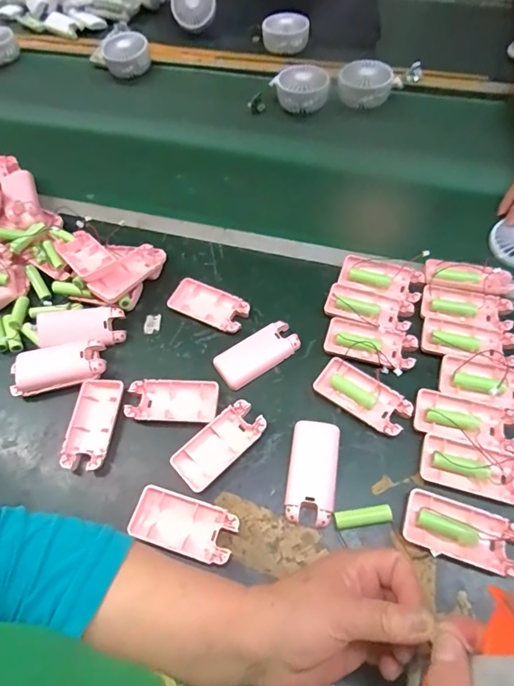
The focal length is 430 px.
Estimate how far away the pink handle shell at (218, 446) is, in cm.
42.1
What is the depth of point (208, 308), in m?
0.502
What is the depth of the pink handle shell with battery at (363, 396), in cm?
43.6
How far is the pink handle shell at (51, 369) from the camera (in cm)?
47.1
